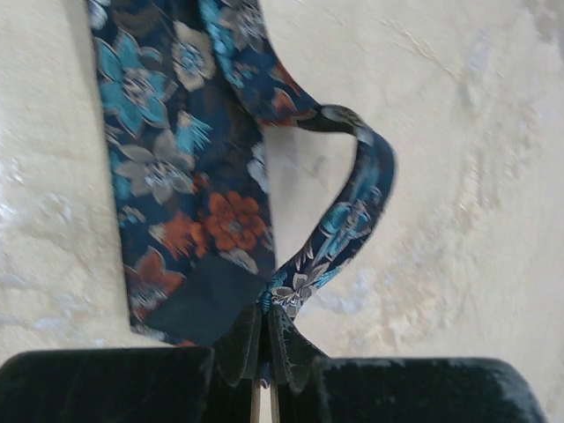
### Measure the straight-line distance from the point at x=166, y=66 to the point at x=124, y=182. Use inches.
~2.1 inches

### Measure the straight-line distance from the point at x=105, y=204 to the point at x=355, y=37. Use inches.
~5.8 inches

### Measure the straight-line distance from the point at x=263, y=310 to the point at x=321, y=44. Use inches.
~5.3 inches

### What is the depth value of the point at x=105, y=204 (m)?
~0.173 meters

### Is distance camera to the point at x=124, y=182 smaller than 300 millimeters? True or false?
True

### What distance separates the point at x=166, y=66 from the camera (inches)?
~6.4 inches

